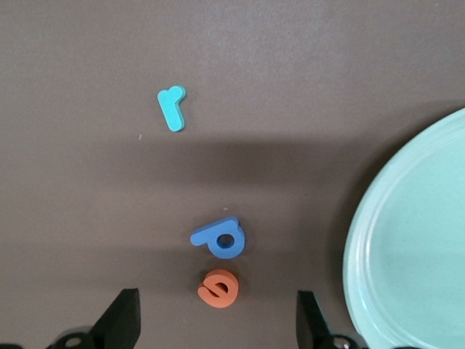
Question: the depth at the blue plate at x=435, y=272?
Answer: ~8.9 inches

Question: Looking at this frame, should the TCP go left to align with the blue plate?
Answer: nope

